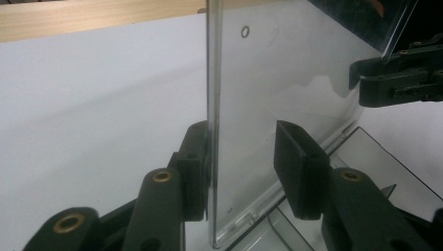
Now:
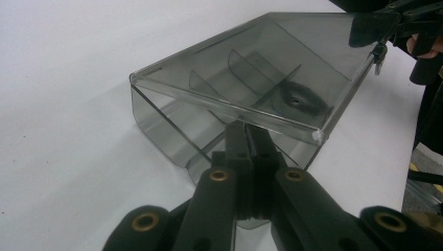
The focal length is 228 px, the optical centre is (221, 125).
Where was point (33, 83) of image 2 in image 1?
[103, 208]
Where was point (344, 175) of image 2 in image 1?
out of view
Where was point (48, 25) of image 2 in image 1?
[123, 126]
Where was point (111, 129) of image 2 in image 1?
out of view
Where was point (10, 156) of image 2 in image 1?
out of view
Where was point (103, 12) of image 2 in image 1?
[176, 104]
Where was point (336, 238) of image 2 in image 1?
on the gripper
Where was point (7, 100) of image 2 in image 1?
hidden
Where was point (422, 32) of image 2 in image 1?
out of view
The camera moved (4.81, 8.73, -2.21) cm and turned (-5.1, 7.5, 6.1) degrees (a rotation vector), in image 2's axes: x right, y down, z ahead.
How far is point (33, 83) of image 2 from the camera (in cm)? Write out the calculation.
Match in image 1: (103, 208)
Lens distortion: small
Corrected for the turn = (103, 208) rotated by (5.1, -7.5, -6.1) degrees = (76, 205)
Shift in y = 205 - 83 = 122 px
Pixels from centre = 205 - 125 = 80 px
Depth = (focal length * move down - pixels from centre * move ahead) / shift = (228 * 8.73 - 80 * (-2.21)) / 122 = (1990.44 - (-176.8)) / 122 = 2167.24 / 122 = 17.8 cm
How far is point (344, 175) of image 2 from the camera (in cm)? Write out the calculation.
Match in image 1: out of view, so can't triangulate
Depth ~ 22.1 cm
